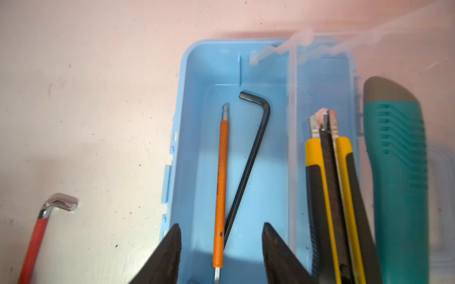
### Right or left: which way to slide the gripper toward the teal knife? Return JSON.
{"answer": "right"}

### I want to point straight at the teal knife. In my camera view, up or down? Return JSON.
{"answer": "up"}

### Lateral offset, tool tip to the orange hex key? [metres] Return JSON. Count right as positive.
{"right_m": 0.004}

